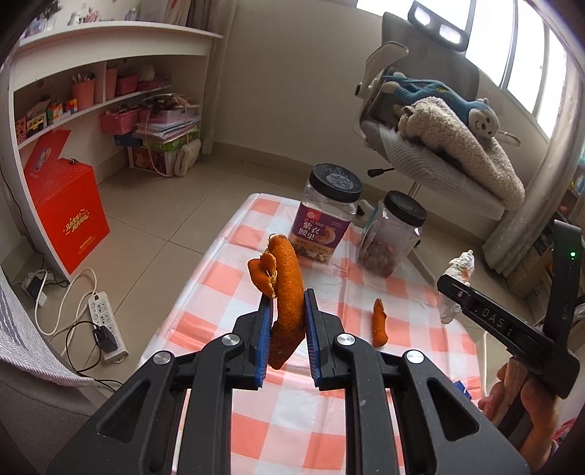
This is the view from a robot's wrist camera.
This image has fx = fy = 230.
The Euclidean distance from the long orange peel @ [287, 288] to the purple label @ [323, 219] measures 28.2 cm.
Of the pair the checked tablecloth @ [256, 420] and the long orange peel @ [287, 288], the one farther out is the checked tablecloth.
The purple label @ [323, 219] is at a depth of 37.7 cm.
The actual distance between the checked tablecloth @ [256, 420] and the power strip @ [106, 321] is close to 49.5 cm.
